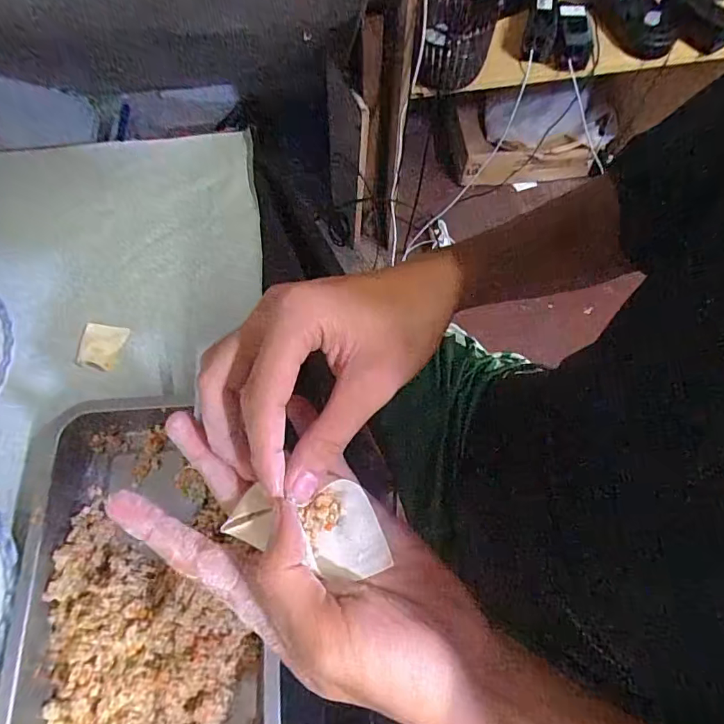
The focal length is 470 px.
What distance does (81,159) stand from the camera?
61.6 cm

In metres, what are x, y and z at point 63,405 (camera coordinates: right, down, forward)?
(-0.301, 0.044, 0.478)

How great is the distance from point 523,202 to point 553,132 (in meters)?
0.26

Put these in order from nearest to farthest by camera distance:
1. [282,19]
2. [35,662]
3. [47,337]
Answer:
[35,662]
[47,337]
[282,19]

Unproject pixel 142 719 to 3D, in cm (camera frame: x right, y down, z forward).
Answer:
(-16.7, 27.3, 36.2)

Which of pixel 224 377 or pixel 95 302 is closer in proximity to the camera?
pixel 224 377

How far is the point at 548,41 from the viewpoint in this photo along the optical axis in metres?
0.97

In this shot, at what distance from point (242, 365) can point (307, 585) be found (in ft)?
0.34

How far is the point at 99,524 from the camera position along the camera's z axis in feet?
1.41

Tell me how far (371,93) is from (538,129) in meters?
0.71

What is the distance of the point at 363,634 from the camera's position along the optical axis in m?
0.18

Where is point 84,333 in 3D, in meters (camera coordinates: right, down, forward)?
(-0.294, -0.030, 0.504)

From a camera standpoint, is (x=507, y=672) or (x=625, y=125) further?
(x=625, y=125)

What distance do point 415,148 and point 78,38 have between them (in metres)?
0.95

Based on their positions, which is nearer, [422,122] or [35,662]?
[35,662]

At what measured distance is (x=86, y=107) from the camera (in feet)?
4.83

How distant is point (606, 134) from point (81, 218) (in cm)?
141.1

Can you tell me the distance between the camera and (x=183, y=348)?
1.674 ft

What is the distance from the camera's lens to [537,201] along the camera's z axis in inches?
62.77

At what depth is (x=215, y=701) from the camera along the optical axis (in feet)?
1.23

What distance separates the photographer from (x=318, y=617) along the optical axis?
18.6cm

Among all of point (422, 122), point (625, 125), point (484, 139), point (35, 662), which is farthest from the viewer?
point (484, 139)

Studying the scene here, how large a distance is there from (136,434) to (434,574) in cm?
35.6
